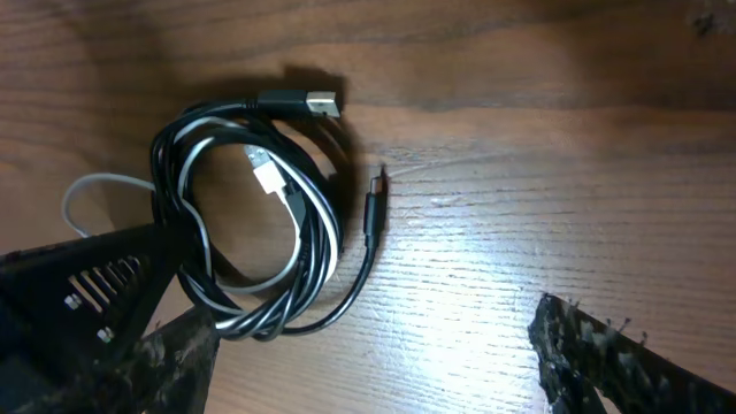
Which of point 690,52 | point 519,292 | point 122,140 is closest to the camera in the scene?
point 690,52

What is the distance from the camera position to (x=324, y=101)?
157 millimetres

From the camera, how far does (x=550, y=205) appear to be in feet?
0.47

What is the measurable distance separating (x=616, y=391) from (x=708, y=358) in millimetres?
115

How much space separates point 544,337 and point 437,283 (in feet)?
0.26

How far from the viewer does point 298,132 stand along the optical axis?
175mm

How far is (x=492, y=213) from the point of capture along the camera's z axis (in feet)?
0.50

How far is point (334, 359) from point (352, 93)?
0.15 meters

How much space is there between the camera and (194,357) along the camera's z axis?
0.09 meters

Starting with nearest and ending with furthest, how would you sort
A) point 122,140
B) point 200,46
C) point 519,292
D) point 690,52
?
1. point 690,52
2. point 519,292
3. point 200,46
4. point 122,140

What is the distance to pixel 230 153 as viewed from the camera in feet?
0.64

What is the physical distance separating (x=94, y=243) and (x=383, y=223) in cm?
13.3

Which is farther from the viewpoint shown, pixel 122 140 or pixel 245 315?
pixel 122 140

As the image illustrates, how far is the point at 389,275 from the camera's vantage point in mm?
181

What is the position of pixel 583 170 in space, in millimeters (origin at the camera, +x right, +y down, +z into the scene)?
(80, -13, 135)

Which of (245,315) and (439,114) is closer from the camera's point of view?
(439,114)

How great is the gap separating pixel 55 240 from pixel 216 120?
212mm

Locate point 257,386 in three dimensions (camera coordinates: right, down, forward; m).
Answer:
(-0.072, 0.122, 0.249)

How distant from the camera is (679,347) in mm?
143

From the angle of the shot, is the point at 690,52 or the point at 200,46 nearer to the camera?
the point at 690,52

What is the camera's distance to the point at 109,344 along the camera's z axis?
166 mm

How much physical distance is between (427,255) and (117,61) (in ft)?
0.64

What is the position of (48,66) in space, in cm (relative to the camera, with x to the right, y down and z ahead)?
(-19.1, -8.4, 22.4)
